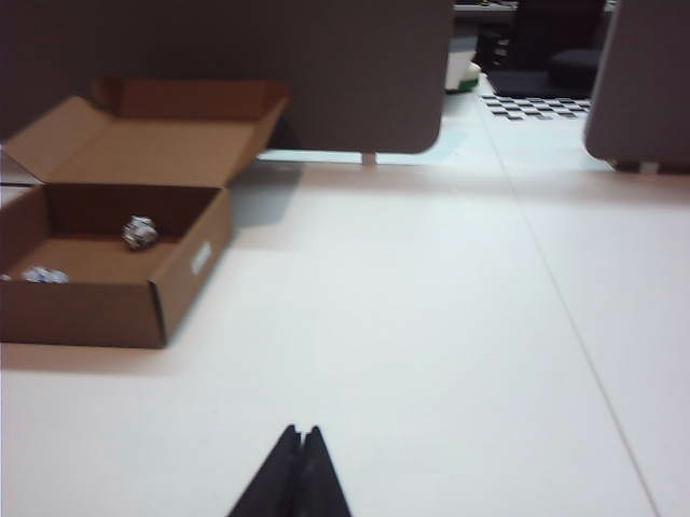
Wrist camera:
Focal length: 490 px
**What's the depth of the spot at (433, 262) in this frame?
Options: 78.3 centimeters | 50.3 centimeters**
50.3 centimeters

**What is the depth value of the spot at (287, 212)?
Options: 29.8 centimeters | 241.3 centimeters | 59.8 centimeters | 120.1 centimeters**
59.8 centimeters

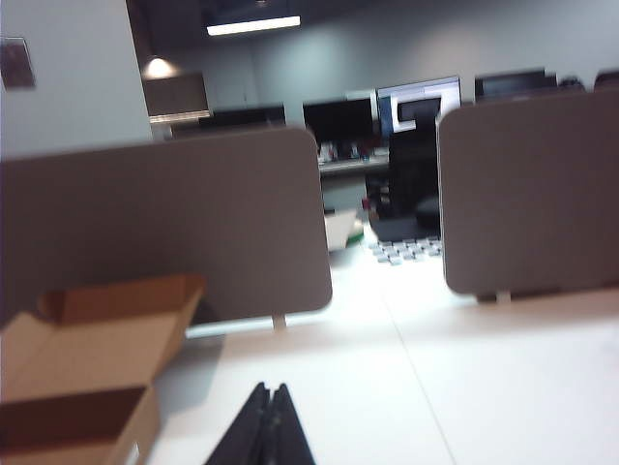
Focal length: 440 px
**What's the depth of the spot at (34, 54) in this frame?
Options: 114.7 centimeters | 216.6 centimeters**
216.6 centimeters

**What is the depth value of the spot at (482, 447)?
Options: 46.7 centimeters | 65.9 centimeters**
46.7 centimeters

